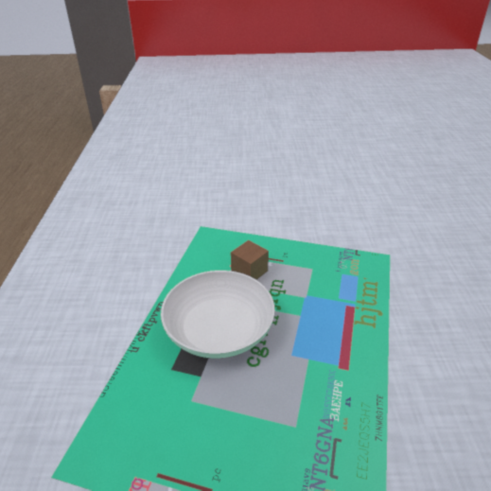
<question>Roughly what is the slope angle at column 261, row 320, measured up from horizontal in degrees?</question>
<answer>about 40°</answer>
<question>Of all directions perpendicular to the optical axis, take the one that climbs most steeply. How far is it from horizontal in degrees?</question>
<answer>about 52°</answer>
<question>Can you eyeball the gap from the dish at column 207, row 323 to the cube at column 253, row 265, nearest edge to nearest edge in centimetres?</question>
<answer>about 1.4 cm</answer>
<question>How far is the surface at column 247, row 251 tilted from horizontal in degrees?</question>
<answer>about 0°</answer>
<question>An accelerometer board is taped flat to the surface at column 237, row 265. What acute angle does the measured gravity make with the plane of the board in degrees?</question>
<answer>about 0°</answer>
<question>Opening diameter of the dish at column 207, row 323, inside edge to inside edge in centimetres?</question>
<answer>about 10.9 cm</answer>
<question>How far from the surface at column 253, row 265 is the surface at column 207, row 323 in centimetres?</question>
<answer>about 8.3 cm</answer>
